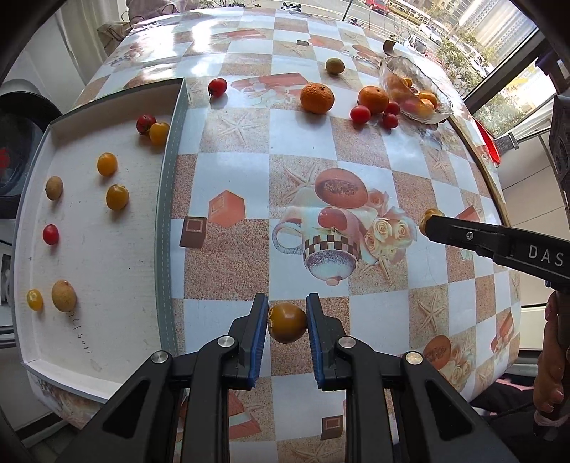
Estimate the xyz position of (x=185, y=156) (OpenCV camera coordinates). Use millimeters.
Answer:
(-95, -81, 177)

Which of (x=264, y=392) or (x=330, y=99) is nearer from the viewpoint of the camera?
(x=264, y=392)

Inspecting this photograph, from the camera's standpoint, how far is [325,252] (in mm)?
180

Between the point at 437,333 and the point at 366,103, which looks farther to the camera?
the point at 366,103

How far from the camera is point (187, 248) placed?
0.161 m

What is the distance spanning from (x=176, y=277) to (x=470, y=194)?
387 millimetres

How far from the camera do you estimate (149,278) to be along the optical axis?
14.6cm

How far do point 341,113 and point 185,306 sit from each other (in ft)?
0.835

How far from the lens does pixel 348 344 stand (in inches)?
3.01

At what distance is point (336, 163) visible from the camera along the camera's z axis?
0.660 ft

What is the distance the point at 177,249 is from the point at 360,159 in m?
0.193

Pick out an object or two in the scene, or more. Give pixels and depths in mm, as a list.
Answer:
- yellow cherry tomato (288,323): 113 mm
- white tray (107,256): 140 mm

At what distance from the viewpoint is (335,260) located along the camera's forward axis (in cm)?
18.0

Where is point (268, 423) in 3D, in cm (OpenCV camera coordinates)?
(-1.6, 14.9, 13.6)

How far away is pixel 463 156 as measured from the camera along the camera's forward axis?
0.852 ft

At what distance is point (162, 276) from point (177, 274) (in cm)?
2.5

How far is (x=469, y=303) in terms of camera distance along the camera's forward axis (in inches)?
7.84
